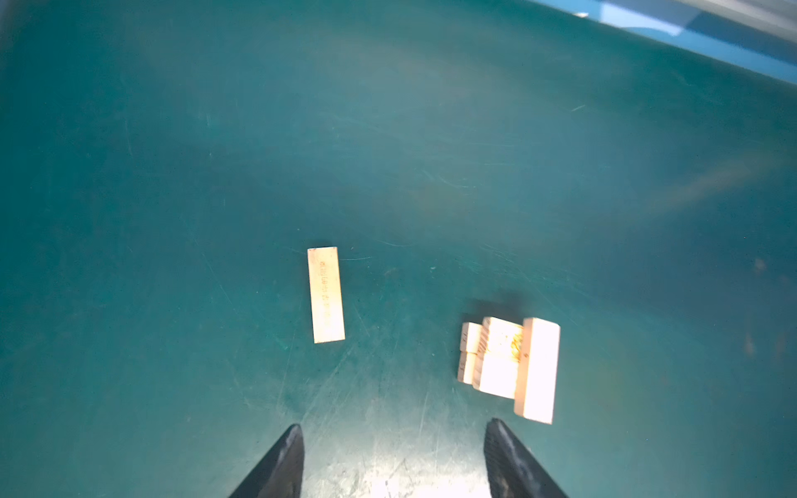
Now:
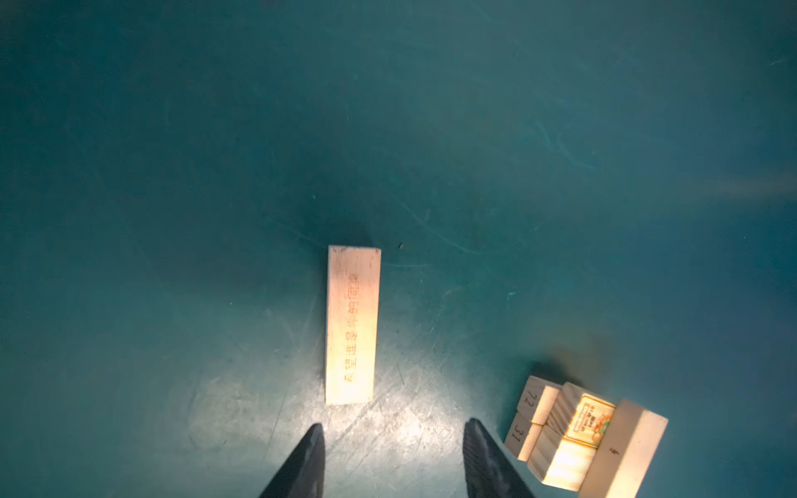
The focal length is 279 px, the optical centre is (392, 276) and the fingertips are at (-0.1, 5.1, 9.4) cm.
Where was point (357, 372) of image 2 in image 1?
[332, 319]
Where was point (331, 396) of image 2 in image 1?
[317, 336]
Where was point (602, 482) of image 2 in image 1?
[524, 380]
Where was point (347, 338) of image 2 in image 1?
[323, 299]
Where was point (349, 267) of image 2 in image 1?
[319, 258]
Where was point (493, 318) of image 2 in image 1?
[424, 285]
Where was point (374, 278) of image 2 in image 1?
[334, 262]
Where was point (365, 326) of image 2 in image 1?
[333, 291]
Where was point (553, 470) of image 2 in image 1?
[485, 378]
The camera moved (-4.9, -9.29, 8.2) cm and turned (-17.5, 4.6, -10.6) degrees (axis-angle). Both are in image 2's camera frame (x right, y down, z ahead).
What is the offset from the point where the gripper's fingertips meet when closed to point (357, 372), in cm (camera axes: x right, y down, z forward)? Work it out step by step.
In image 1: (332, 319)
Lens distortion: small
Corrected for the turn = (332, 319) rotated by (17.5, -4.6, 10.6) degrees = (309, 219)
Parallax in y = 219 - 372 = -153 px
Pixels from centre = 219 - 276 = -57 px
Depth = (focal length * move down - pixels from centre * move ahead) / parallax = (279 * (-9.29) - (-57) * 8.2) / (-153) = (-2591.91 - (-467.4)) / (-153) = -2124.51 / (-153) = 13.9 cm
Right of the camera: about -1.7 cm
Down from the camera: about 4.4 cm
From the fingertips = (right, down, depth) - fingertips = (-1.7, 4.4, 13.9) - (-0.1, 5.1, 9.4) = (-1.6, -0.7, 4.5) cm
Between the fingers? no
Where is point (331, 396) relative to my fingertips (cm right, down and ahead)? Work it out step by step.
In image 1: (317, 336)
Lens distortion: small
Corrected for the turn = (317, 336) rotated by (17.5, -4.6, 10.6) degrees = (291, 234)
Parallax in y = 234 - 396 = -162 px
Pixels from centre = 234 - 276 = -42 px
Depth = (focal length * move down - pixels from centre * move ahead) / parallax = (279 * (-9.29) - (-42) * 8.2) / (-162) = (-2591.91 - (-344.4)) / (-162) = -2247.51 / (-162) = 13.9 cm
Right of the camera: about -3.0 cm
Down from the camera: about 5.5 cm
From the fingertips = (right, down, depth) - fingertips = (-3.0, 5.5, 13.9) - (-0.1, 5.1, 9.4) = (-2.9, 0.4, 4.5) cm
Between the fingers? no
